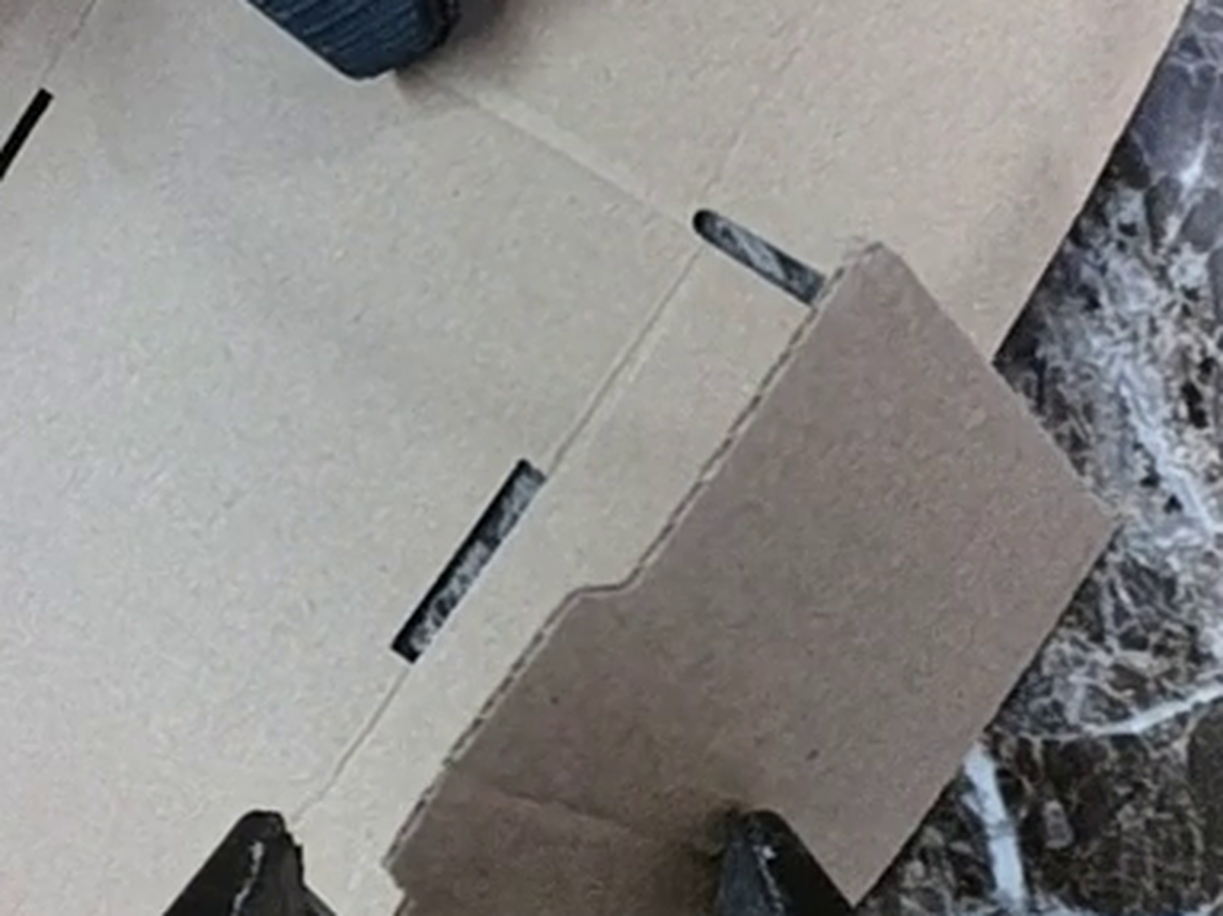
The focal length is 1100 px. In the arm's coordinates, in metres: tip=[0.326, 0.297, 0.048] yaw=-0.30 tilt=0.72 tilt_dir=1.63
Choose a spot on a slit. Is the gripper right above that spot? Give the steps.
Slit: at (528, 480)
Going straight down, the gripper lands at: (513, 863)
Error right in the image ≈ -0.008 m
Error up in the image ≈ 0.038 m
Image right, in the arm's axes = (cos(yaw), sin(yaw)) = (cos(-0.30), sin(-0.30)) = (0.955, -0.296)
Image up, in the arm's axes = (-sin(yaw), cos(yaw)) = (0.296, 0.955)
Move = error right × image right + error up × image up = -0.008 × (0.955, -0.296) + 0.038 × (0.296, 0.955) = (0.004, 0.039) m
Target = tip + move = (0.326, 0.297) + (0.004, 0.039) = (0.330, 0.336) m
Distance to move = √(0.004² + 0.039²) = 0.039 m
Lined up (within 0.02 m)? 0.039 ≥ 0.02, so no
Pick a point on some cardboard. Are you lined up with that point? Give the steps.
Cardboard: at (180, 410)
Going straight down, the gripper lands at: (513, 863)
Error right in the image ≈ -0.059 m
Error up in the image ≈ 0.050 m
Image right, in the arm's axes = (cos(yaw), sin(yaw)) = (cos(-0.30), sin(-0.30)) = (0.955, -0.296)
Image up, in the arm's axes = (-sin(yaw), cos(yaw)) = (0.296, 0.955)
Move = error right × image right + error up × image up = -0.059 × (0.955, -0.296) + 0.050 × (0.296, 0.955) = (-0.042, 0.065) m
Target = tip + move = (0.326, 0.297) + (-0.042, 0.065) = (0.284, 0.362) m
Distance to move = √((-0.042)² + 0.065²) = 0.077 m
Lined up (within 0.02 m)? 0.077 ≥ 0.02, so no
